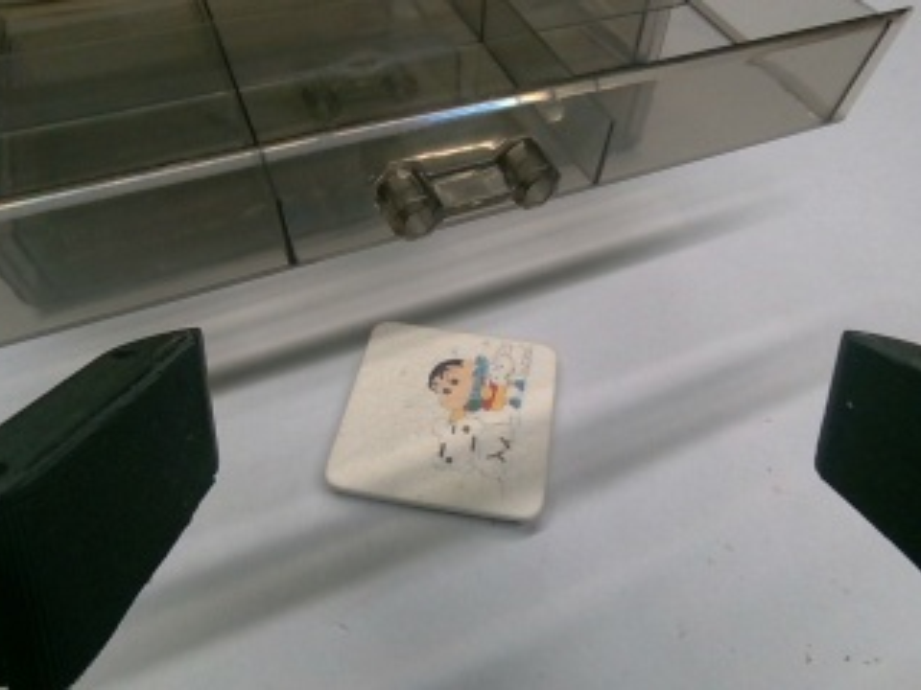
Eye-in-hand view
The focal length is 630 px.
Seen from the camera, of the small white square card located at column 444, row 421 and the knob handle located at column 467, row 182 the further one is the small white square card.
The small white square card located at column 444, row 421 measures 0.06 meters across.
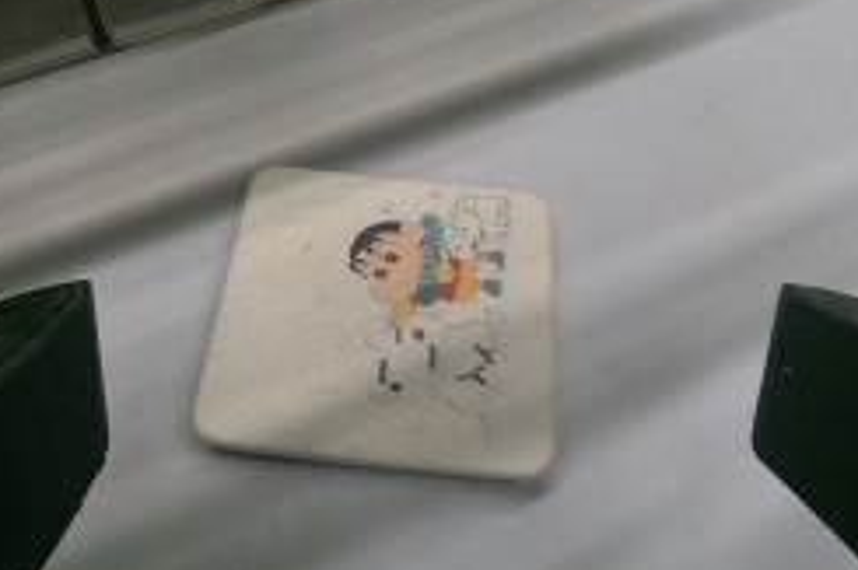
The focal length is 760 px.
The little picture card located at column 379, row 319 measures 0.06 meters across.
